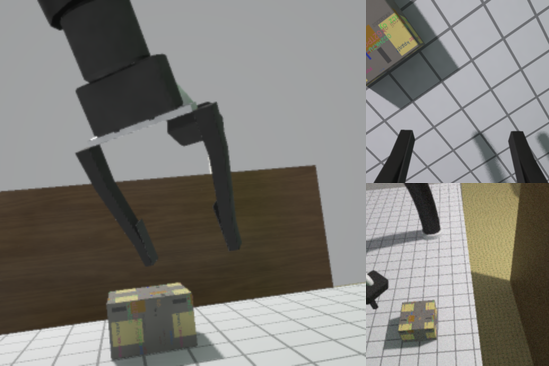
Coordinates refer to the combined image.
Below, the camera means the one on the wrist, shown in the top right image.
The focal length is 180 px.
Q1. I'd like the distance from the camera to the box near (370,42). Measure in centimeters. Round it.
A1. Maybe 16cm.

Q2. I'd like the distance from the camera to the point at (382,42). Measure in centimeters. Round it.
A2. Maybe 16cm.

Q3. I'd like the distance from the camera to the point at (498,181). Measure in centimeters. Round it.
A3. Maybe 29cm.

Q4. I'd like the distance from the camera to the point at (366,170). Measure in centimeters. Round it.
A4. Maybe 26cm.

